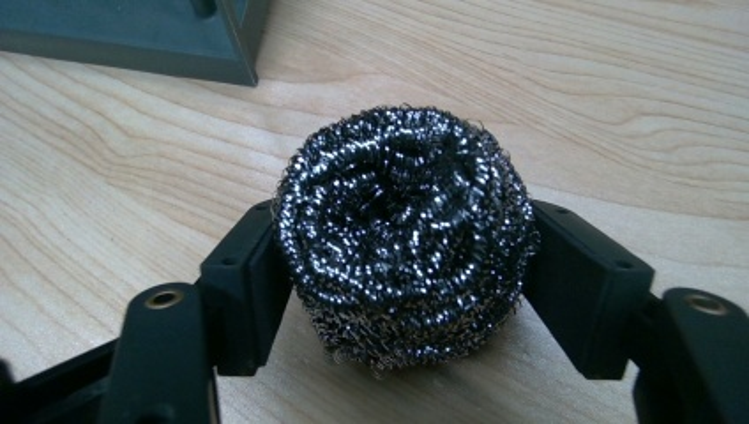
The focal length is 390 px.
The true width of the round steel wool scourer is 47 mm.
